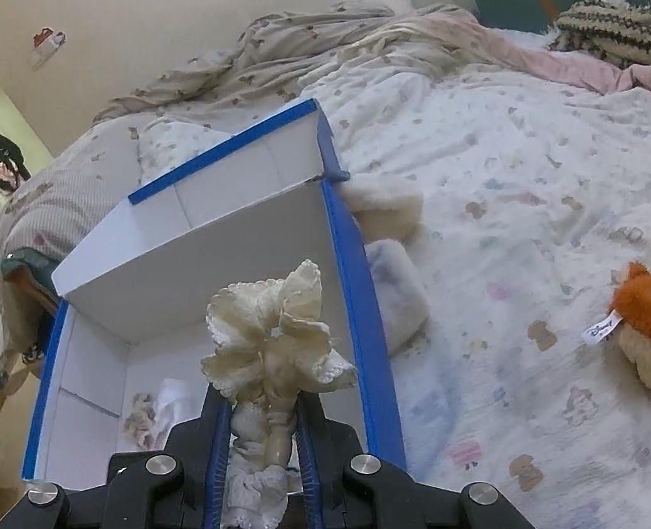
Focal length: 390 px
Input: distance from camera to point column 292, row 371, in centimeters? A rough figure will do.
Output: 10
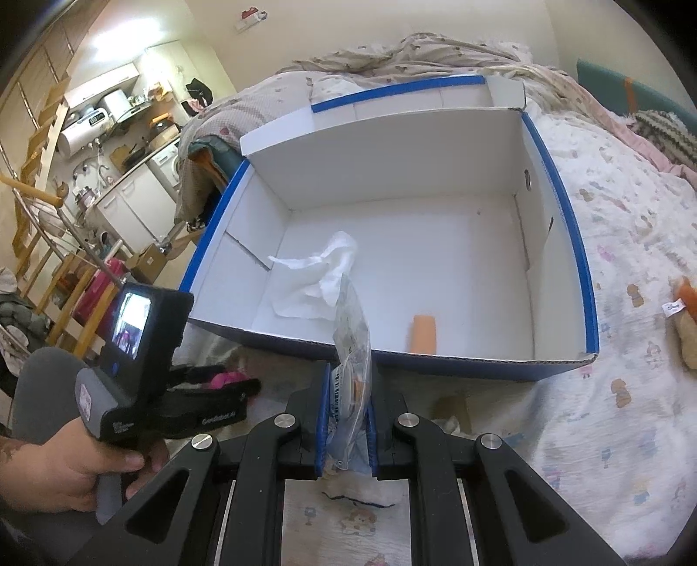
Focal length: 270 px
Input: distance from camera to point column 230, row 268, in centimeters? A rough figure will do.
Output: 30
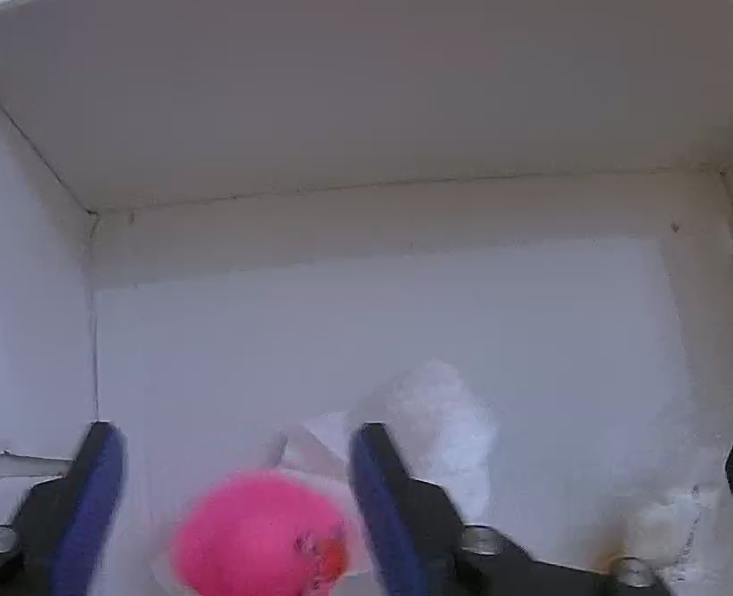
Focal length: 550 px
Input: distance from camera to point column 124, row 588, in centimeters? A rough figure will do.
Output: 17
